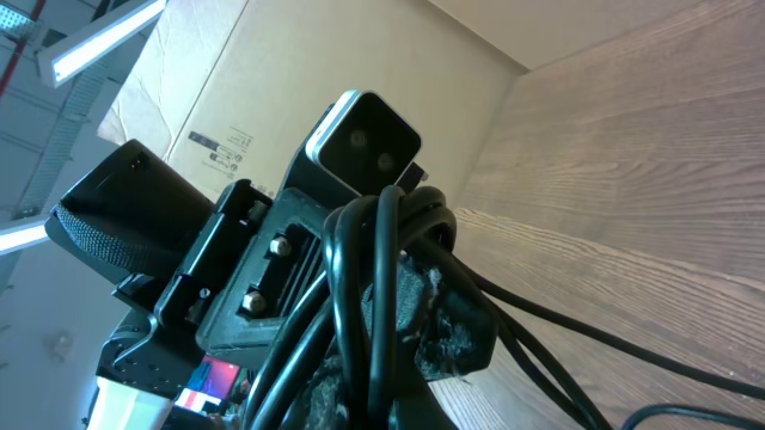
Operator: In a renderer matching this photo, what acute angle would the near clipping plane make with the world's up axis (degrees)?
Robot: 14
